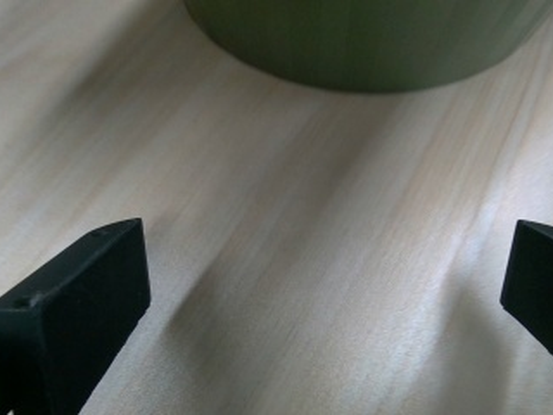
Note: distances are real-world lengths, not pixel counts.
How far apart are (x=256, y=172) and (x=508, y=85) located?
0.095m

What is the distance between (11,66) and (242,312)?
132mm

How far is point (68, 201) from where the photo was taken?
0.405ft

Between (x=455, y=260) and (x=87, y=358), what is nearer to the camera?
(x=87, y=358)

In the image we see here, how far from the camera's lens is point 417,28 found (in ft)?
0.333

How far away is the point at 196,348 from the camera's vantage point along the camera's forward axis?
103mm

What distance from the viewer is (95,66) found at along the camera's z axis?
0.478 feet

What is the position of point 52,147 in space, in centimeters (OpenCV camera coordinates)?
(-7.7, -2.1, 13.2)

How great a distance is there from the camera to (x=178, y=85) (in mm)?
139

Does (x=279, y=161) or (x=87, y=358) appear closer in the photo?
(x=87, y=358)

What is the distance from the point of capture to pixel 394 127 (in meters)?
0.126

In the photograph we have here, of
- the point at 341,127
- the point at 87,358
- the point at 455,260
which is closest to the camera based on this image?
the point at 87,358

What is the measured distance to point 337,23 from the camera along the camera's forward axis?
0.103 metres

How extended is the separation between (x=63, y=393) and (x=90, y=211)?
0.075 metres

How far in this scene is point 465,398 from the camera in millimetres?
93

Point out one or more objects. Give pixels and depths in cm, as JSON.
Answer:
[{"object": "round green bin", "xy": [367, 44], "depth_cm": 10.8}]

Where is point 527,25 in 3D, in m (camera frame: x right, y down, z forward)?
(0.081, -0.059, 0.116)

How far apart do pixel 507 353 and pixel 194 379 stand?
0.084 m
